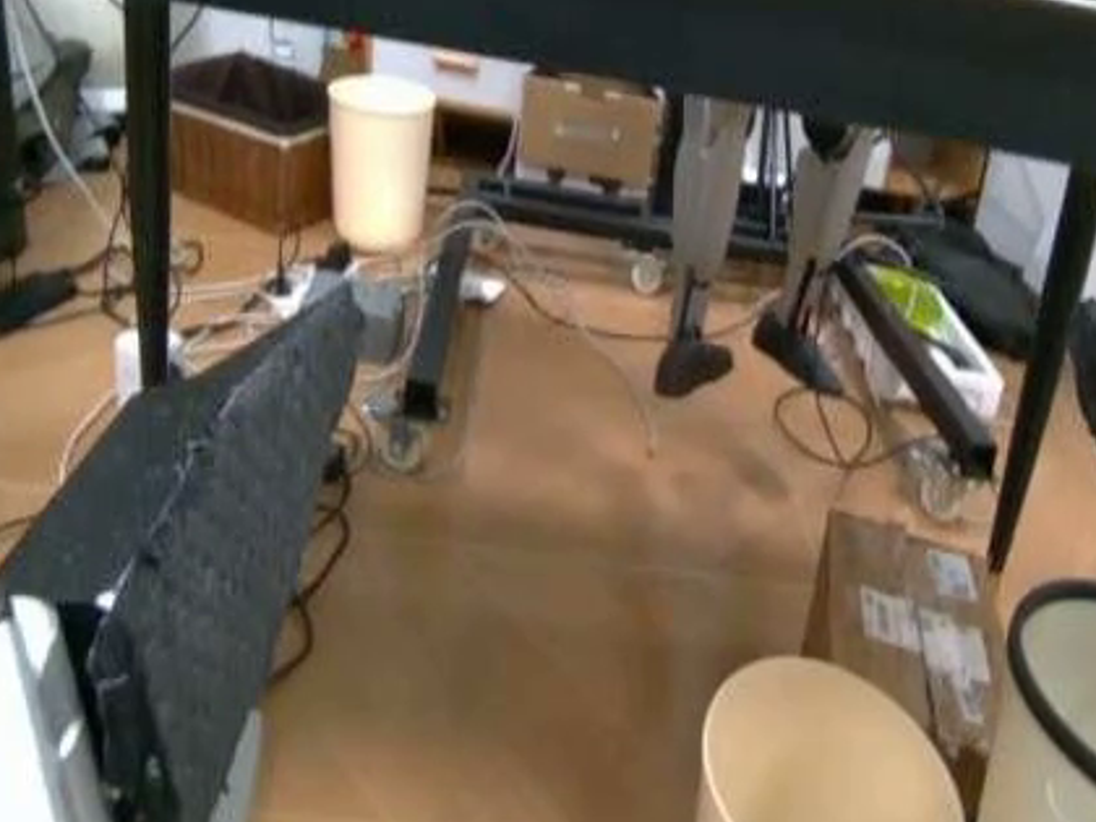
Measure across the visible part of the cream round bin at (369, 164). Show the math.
Real size: about 21.6 cm
Endpoints: (332, 164), (429, 164)
Size in the image = 429 - 332 = 97 px
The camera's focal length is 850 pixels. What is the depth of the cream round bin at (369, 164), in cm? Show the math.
Distance = focal length * real size / size in the image = 850 * 21.6 / 97 = 189.3 cm
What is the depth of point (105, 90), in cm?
224.7
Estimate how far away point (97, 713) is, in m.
0.072
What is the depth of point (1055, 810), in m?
0.543
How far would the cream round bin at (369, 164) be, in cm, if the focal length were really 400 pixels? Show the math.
Distance = focal length * real size / size in the image = 400 * 21.6 / 97 = 89.1 cm
